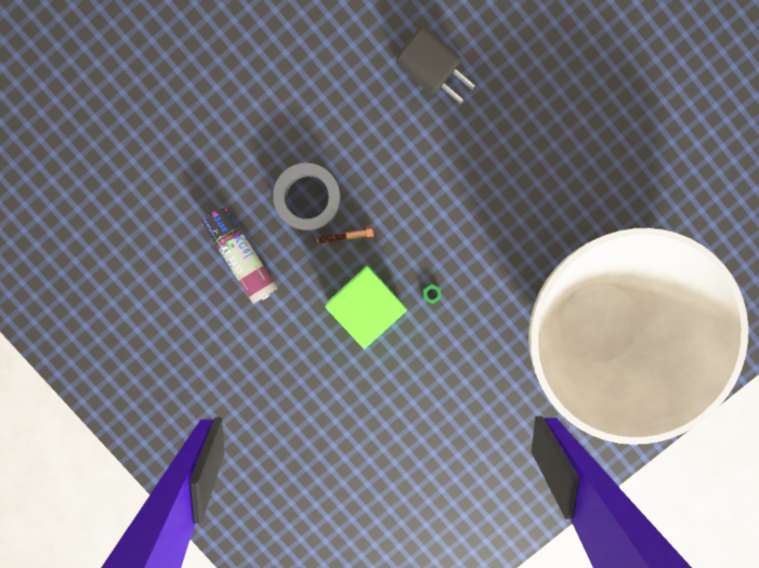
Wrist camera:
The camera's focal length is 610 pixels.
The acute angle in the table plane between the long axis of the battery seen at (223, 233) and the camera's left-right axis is 59 degrees.
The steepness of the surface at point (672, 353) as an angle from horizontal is 55 degrees.
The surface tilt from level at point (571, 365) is 49 degrees.
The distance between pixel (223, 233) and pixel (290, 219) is 4.9 cm.
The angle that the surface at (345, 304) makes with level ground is 0 degrees.
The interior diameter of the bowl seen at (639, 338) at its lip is 13.1 cm.
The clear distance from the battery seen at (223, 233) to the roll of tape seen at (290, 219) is 3.0 cm.
